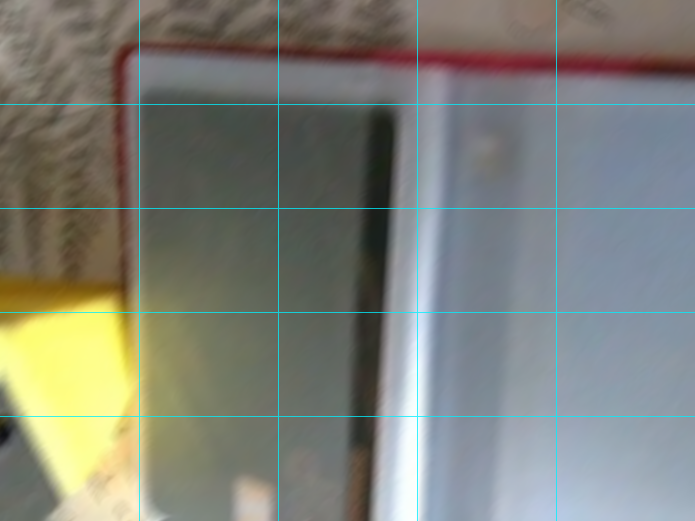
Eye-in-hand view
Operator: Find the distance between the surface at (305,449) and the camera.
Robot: 14.3 cm.
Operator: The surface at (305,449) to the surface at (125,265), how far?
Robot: 6.4 cm.
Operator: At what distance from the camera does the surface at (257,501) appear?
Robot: 15.1 cm.
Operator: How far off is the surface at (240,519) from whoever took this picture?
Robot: 15.4 cm.
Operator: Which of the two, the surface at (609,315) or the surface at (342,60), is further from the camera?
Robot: The surface at (342,60).
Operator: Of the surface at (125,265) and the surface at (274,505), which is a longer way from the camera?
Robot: The surface at (125,265).
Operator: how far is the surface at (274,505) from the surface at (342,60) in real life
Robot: 8.1 cm.
